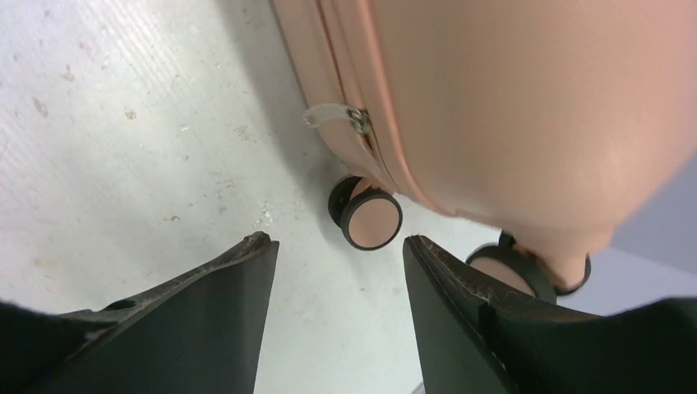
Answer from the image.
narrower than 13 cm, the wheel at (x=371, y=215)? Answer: yes
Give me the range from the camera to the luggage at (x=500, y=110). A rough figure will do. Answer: 13 cm
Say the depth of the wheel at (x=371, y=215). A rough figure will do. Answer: 29 cm
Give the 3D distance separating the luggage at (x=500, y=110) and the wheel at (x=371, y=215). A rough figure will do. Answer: 17 cm
